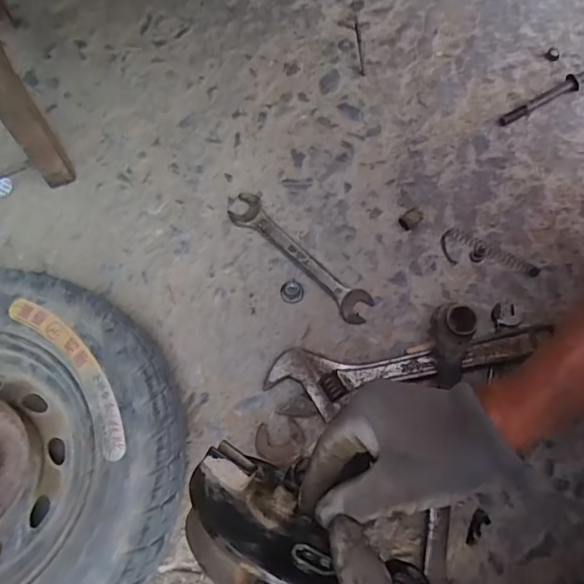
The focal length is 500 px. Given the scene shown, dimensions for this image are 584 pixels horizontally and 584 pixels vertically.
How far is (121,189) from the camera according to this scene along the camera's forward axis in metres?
0.560

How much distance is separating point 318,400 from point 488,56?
48.8 centimetres

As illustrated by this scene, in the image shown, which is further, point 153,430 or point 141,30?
point 141,30

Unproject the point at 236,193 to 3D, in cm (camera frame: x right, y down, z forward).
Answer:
(-6.2, -11.1, 56.3)

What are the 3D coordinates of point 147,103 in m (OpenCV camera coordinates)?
(-0.172, -0.225, 0.596)

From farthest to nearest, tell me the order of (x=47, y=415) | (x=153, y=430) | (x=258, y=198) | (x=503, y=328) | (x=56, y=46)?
(x=56, y=46)
(x=258, y=198)
(x=503, y=328)
(x=47, y=415)
(x=153, y=430)

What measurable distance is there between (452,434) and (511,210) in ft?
1.144

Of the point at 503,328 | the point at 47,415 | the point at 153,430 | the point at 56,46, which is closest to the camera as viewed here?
the point at 153,430

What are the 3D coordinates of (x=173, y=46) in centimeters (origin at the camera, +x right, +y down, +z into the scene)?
(-14.9, -30.7, 62.6)

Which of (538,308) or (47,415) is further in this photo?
(538,308)

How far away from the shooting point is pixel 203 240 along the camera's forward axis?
1.777ft

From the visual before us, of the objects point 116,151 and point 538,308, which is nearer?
point 538,308

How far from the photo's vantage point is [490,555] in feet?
1.432

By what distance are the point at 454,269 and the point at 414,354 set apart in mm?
112

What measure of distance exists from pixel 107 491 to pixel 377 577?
20.8cm

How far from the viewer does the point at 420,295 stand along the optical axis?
0.517 meters

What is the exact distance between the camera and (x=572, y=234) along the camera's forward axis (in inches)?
21.65

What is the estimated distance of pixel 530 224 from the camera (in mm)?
550

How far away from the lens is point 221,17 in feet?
2.125

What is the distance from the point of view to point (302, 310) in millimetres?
507

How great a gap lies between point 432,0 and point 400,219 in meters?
0.341

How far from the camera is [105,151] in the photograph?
1.879 ft

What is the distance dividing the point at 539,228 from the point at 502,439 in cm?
33.4
